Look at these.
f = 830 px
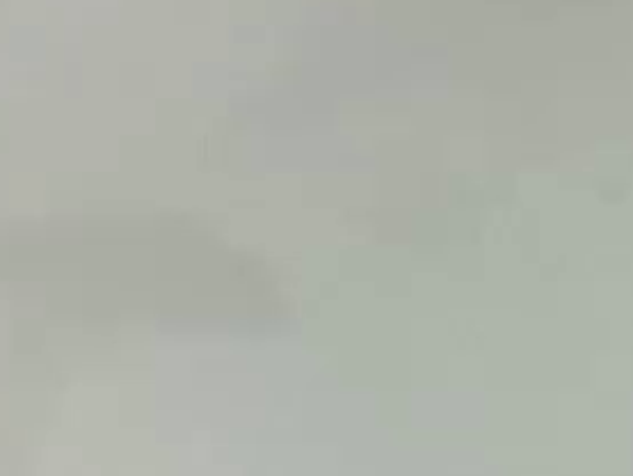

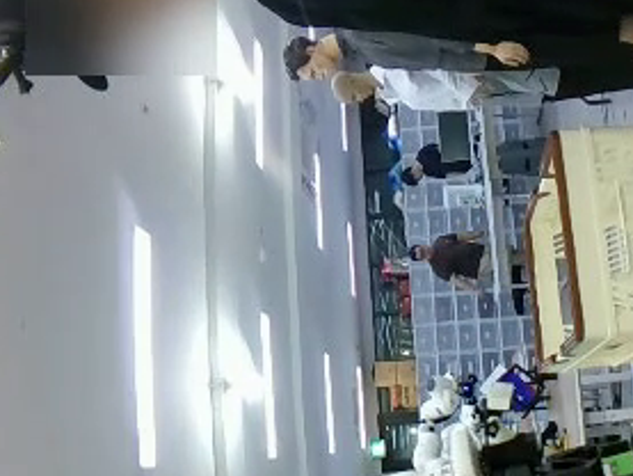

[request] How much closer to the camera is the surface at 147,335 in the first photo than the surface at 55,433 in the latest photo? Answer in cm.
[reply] 236.8 cm
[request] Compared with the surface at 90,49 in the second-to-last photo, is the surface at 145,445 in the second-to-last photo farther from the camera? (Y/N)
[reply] N
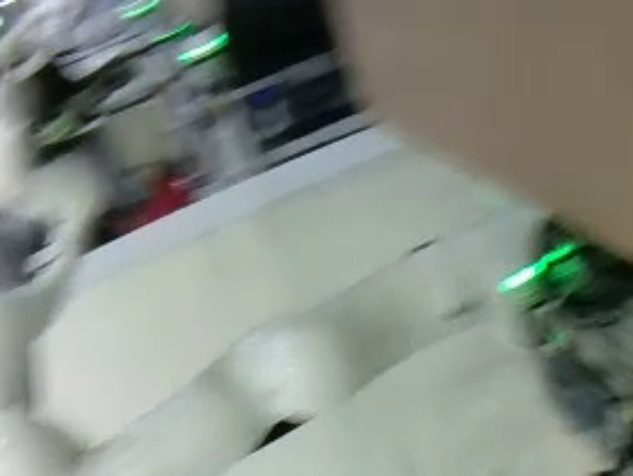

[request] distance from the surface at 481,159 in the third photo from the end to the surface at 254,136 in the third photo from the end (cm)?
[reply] 7.9 cm
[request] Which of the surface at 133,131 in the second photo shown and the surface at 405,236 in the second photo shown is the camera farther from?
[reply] the surface at 405,236 in the second photo shown
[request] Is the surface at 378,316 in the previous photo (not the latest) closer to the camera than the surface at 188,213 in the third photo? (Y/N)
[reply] N
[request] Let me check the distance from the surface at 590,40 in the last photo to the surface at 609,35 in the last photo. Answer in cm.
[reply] 2.2 cm
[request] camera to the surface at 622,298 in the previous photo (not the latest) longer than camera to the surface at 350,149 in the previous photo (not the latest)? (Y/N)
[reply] N
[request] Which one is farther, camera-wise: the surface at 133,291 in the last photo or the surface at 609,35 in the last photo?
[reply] the surface at 133,291 in the last photo
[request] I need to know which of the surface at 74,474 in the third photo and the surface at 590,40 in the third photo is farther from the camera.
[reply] the surface at 74,474 in the third photo
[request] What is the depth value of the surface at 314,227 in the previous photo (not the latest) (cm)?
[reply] 628.9 cm
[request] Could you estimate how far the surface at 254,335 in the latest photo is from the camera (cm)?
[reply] 89.8 cm
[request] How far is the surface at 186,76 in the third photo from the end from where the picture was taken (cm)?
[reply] 30.0 cm
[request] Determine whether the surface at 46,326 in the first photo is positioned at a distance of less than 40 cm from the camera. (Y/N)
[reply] Y
